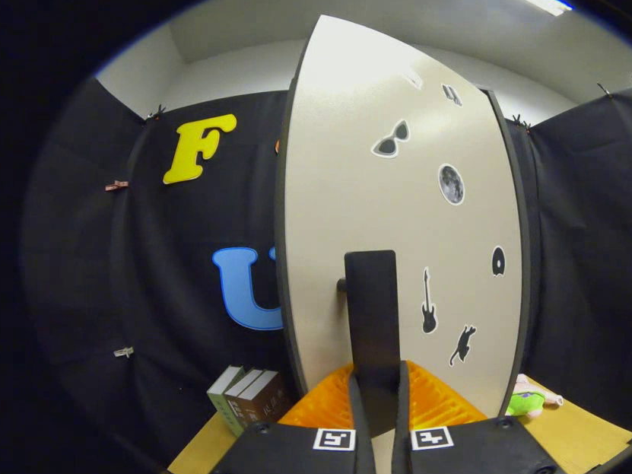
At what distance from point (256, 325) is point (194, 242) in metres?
0.333

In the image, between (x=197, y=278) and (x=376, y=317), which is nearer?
(x=376, y=317)

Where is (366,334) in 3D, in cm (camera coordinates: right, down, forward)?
(2.3, 5.5, 11.2)

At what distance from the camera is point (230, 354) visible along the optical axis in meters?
0.631

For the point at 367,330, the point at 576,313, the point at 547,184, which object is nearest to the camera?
the point at 367,330

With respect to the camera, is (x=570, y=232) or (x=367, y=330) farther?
(x=570, y=232)

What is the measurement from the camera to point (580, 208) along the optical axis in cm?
58.9

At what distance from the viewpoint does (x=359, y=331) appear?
113 millimetres

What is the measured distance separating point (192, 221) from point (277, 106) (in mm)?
506

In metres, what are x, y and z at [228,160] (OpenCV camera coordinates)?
(-0.290, -0.273, 0.729)

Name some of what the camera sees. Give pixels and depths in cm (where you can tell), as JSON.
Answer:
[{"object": "plush toy", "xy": [528, 400], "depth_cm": 18.3}, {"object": "wooden tabletop", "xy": [579, 438]}, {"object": "cabinet door", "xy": [409, 224]}]

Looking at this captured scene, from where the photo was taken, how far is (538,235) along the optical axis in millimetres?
808

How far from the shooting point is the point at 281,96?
0.758 m

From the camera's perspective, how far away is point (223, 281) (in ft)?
2.194

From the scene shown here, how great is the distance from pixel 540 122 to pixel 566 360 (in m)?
1.499

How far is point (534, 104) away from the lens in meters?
0.870

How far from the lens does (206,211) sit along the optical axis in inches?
28.08

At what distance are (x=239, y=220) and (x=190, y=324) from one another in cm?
39.2
